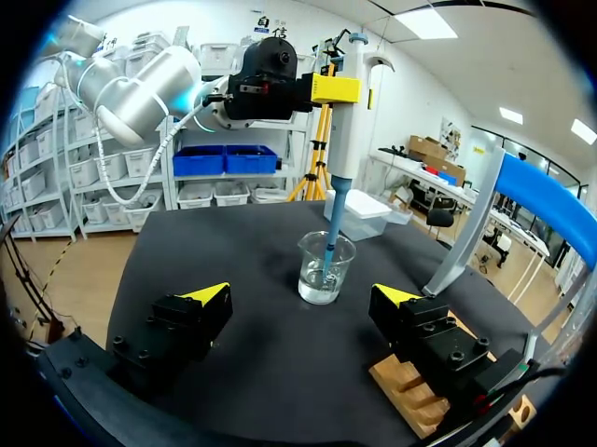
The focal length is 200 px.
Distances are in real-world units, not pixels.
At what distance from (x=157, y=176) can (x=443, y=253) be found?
1801 mm

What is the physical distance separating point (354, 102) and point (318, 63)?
168.0cm

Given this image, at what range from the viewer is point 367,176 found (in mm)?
2613

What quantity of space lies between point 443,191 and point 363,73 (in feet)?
6.054

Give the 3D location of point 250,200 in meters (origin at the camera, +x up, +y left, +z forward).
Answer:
(0.166, 0.501, 1.842)

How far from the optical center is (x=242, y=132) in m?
1.849

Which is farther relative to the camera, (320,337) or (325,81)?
(320,337)

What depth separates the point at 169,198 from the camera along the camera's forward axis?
136.5cm

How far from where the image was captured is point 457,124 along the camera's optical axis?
326.6 centimetres

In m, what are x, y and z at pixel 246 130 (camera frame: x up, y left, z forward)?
(0.908, 0.583, 1.852)

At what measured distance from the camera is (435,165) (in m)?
2.547

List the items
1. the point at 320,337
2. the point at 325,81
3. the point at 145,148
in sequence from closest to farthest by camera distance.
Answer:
the point at 325,81 < the point at 320,337 < the point at 145,148

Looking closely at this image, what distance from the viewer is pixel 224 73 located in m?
1.076

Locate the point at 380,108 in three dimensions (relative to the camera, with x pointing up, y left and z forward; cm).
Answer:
(156.5, -110.5, 234.3)

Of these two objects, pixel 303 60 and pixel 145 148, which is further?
pixel 145 148

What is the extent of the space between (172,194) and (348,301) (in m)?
1.623

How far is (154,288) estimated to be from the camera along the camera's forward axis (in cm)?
20.7

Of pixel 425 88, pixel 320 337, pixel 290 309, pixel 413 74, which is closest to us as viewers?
pixel 320 337

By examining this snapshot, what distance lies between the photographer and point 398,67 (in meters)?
2.098

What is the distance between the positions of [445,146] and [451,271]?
14.708ft

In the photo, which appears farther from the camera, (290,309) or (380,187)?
(380,187)

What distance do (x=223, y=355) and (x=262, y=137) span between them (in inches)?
82.31

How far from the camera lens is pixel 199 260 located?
282 mm
